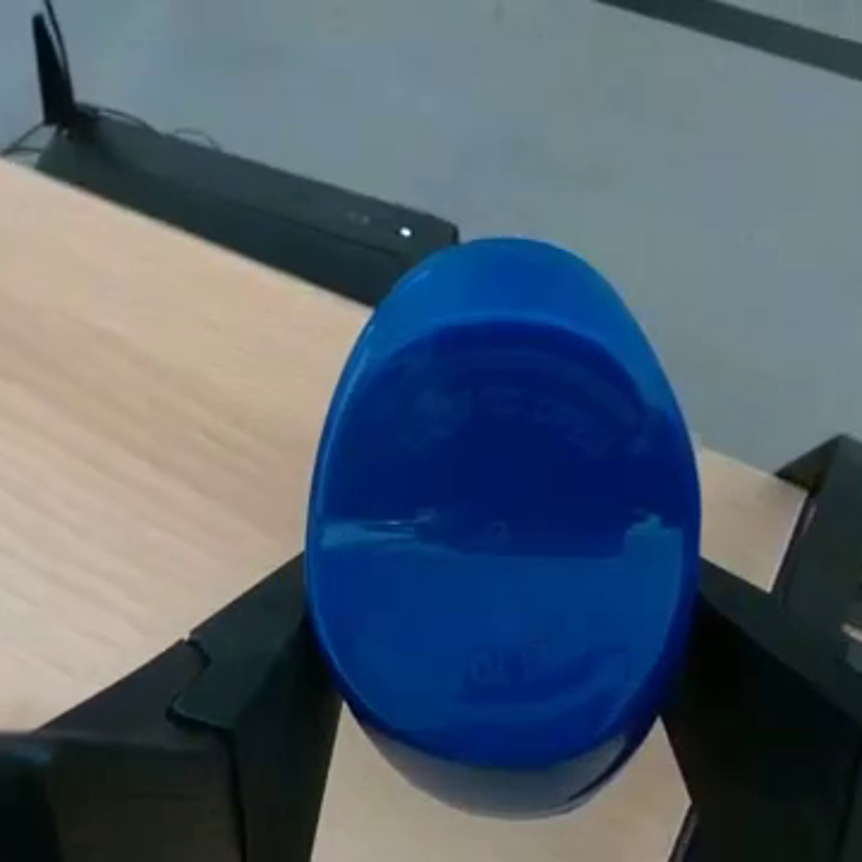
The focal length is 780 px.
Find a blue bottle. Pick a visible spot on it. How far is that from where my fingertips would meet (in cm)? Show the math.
Where the fingertips would meet: pixel (503, 566), depth: about 10.9 cm
Blue bottle: pixel (499, 513), depth: about 7.6 cm
Ahead = object depth - fingertip depth = 7.6 - 10.9 = -3.3 cm
Right of the fingertips: about -0.4 cm
Down from the fingertips: about -1.1 cm
Total distance = sqrt(ahead^2 + right^2 + down^2) = sqrt((-3.3)^2 + (-0.4)^2 + (-1.1)^2) = 3.5 cm
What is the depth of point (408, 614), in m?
0.075
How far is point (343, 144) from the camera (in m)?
1.300
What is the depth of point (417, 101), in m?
1.307
